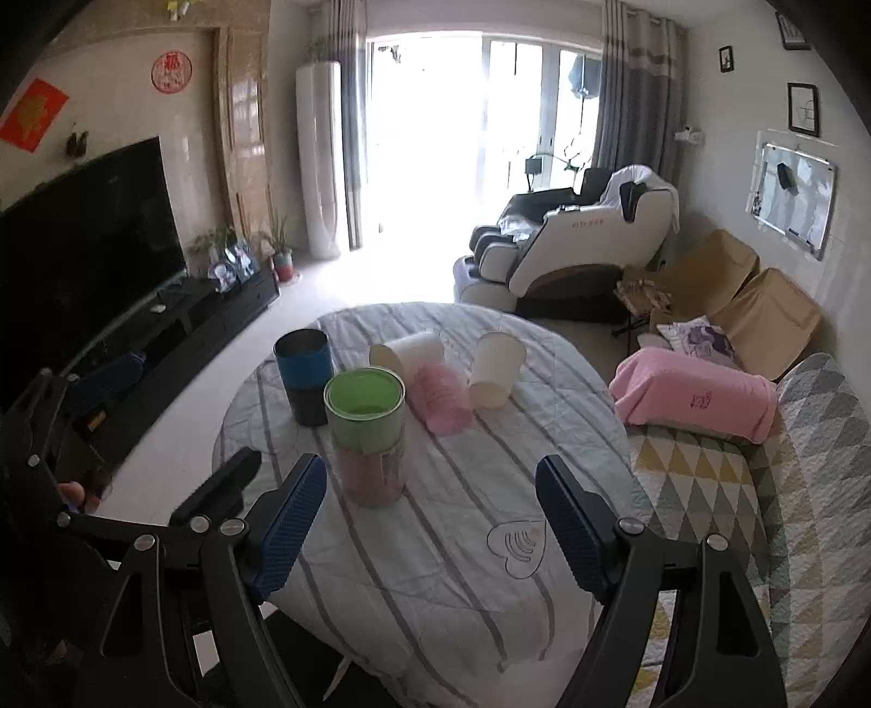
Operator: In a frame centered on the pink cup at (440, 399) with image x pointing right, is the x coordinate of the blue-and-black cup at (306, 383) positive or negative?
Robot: Negative
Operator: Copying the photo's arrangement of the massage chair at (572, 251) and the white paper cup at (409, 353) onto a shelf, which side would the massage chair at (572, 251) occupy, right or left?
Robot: Right
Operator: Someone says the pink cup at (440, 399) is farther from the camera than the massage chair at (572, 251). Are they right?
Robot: No
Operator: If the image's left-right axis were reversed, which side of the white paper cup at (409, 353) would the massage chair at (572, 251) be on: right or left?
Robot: Left
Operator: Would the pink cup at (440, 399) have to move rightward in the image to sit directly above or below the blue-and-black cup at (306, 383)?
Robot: No
